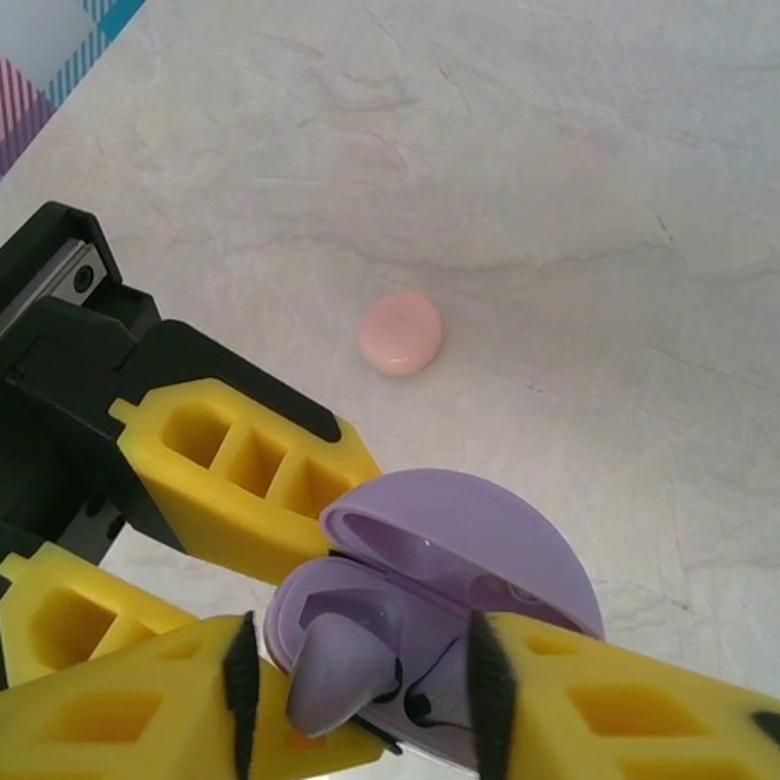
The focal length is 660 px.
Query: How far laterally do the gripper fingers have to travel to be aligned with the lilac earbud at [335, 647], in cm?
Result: left 0.4
